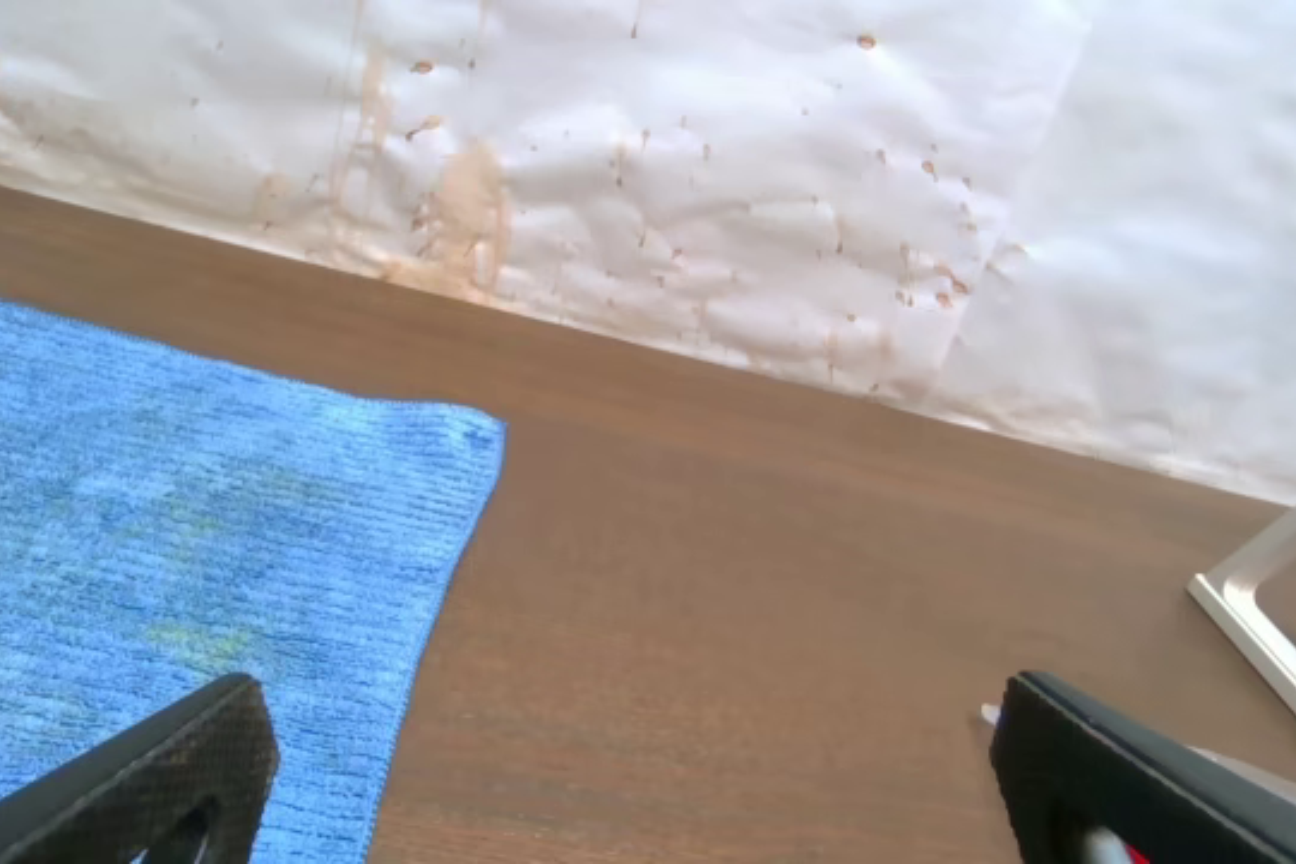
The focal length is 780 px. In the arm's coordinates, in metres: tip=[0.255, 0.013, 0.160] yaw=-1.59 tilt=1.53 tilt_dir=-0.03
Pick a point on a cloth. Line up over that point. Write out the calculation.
Cloth: pixel (104, 577)
Going straight down, the gripper lands: below the picture
Gap right in the picture ≈ -0.172 m
Gap up in the picture ≈ 0.156 m
Picture right, in the arm's axes = (cos(yaw), sin(yaw)) = (cos(-1.59), sin(-1.59)) = (-0.019, -1.000)
Picture up, in the arm's axes = (-sin(yaw), cos(yaw)) = (1.000, -0.019)
Move = gap right · picture right + gap up · picture up = -0.172 · (-0.019, -1.000) + 0.156 · (1.000, -0.019) = (0.159, 0.169) m
Target = tip + move = (0.255, 0.013) + (0.159, 0.169) = (0.414, 0.182) m
Length of the move = √(0.159² + 0.169²) = 0.232 m
Lined up to begin with (within 0.02 m)? 0.232 ≥ 0.02, so no
